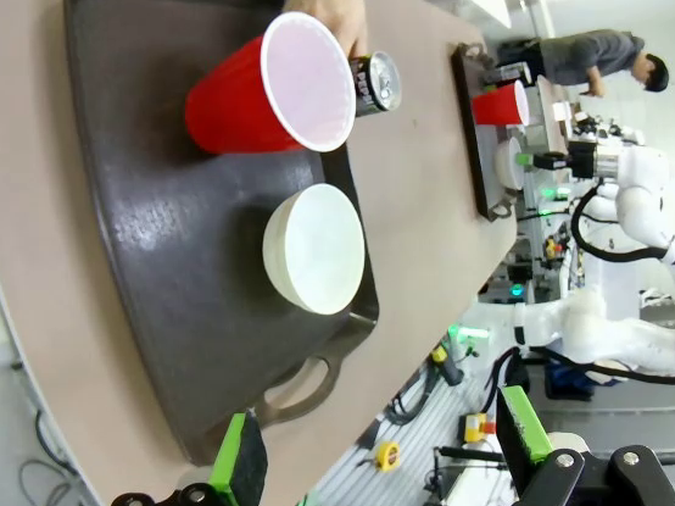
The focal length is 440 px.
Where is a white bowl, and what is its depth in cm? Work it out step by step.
Pixel: (318, 248)
Edges: (313, 184), (313, 312)
Size in pixels = 312 - 184 = 128 px
True size: about 10.5 cm
Distance from the camera = focal length * true size / size in pixels = 440 * 10.5 / 128 = 36.1 cm
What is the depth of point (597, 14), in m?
3.490
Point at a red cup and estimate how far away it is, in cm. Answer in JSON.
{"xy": [252, 90], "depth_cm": 25.0}
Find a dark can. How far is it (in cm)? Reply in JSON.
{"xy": [375, 82], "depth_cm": 38.0}
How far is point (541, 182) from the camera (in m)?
2.630
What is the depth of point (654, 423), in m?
2.931
